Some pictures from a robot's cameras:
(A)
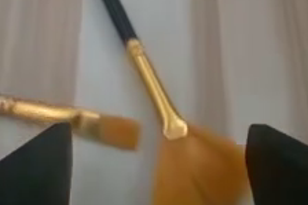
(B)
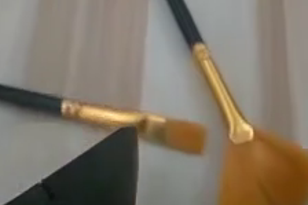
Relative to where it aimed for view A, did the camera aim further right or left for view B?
left
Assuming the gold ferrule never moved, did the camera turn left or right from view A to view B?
left
